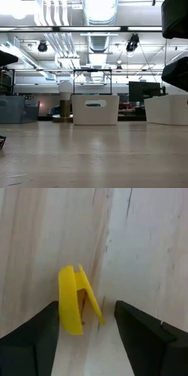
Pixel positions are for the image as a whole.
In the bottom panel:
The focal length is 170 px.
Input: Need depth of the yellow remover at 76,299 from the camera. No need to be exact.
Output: The distance between the lens and the yellow remover at 76,299 is 92 mm.
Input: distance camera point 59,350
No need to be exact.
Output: Point 59,350 lies at roughly 109 mm from the camera.
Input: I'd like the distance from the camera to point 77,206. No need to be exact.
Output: Judging by eye, point 77,206 is 109 mm from the camera.
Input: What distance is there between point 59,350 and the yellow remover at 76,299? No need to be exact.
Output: In the real scene, point 59,350 and the yellow remover at 76,299 are separated by 41 mm, point to point.
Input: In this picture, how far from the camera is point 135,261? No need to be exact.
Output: The distance from the camera to point 135,261 comes out to 113 mm.
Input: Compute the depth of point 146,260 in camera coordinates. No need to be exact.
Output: Measured from the camera, point 146,260 is 113 mm away.
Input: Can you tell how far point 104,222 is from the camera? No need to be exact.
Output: From where the picture was taken, point 104,222 is about 111 mm away.
